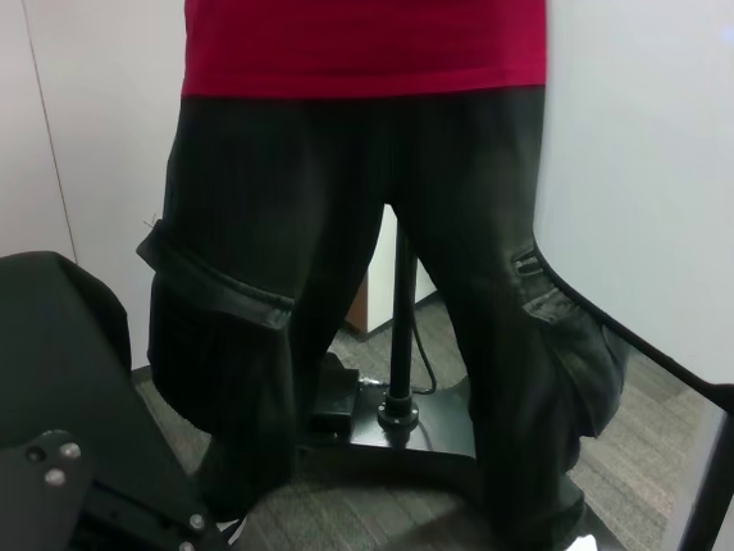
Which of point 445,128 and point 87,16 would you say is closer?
point 445,128

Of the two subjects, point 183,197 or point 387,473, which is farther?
point 387,473

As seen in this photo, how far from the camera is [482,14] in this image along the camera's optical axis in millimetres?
671

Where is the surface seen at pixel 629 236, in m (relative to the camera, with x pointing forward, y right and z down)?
(0.235, 0.078, -0.012)

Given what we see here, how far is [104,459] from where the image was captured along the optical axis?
49.1cm

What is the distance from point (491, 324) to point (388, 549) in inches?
21.22

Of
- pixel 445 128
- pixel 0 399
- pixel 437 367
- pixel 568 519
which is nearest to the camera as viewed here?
pixel 0 399

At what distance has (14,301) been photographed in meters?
0.639

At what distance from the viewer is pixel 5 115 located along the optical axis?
3.660 ft

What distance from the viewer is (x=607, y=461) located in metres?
1.430

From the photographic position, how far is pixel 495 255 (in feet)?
2.639

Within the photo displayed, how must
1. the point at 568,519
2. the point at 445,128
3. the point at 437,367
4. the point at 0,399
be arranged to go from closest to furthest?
the point at 0,399 < the point at 445,128 < the point at 568,519 < the point at 437,367

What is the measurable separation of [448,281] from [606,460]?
75.4 centimetres

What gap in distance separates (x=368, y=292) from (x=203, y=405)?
2.636 ft

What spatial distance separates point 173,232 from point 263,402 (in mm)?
220

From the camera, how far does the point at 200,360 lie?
0.816m

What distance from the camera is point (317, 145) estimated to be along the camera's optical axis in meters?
0.737

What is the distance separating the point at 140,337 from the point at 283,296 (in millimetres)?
776

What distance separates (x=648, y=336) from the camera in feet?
0.771

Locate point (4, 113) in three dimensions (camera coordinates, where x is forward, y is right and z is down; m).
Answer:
(1.113, -0.514, -0.230)

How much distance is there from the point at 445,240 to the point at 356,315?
2.942 ft

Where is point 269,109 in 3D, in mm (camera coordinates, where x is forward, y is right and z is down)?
(702, -87, -149)

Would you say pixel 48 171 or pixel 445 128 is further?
pixel 48 171
